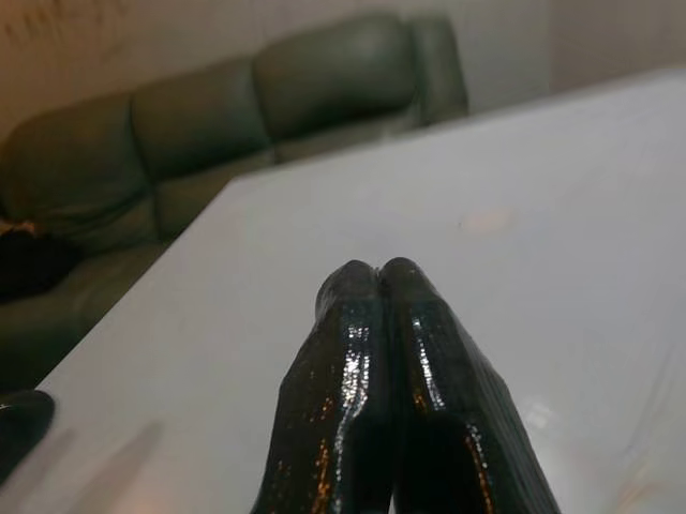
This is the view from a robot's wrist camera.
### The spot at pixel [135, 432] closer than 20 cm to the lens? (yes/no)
no

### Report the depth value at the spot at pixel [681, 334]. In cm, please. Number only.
23.2

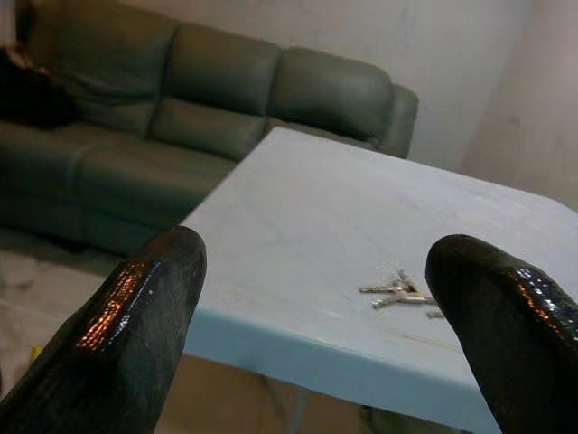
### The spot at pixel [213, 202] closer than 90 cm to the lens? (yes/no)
yes

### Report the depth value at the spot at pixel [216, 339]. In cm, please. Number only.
24.4

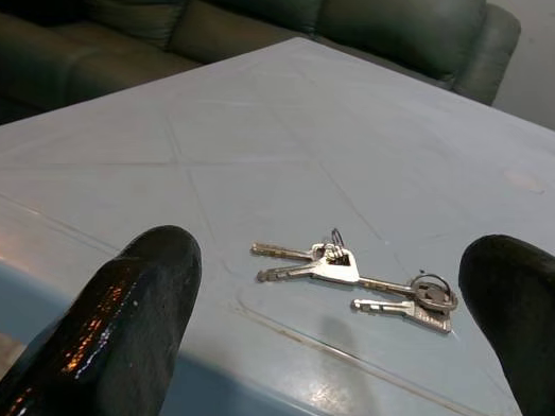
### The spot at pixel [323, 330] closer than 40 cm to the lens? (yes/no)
yes

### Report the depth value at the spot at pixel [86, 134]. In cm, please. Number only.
29.9

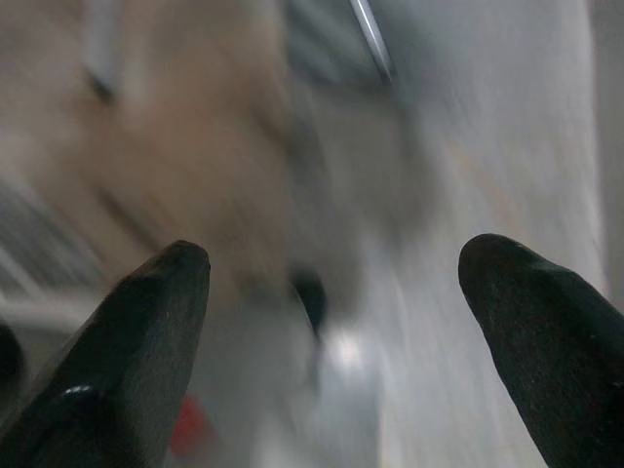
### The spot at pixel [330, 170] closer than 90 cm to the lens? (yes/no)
yes

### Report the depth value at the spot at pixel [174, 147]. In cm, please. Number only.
83.2

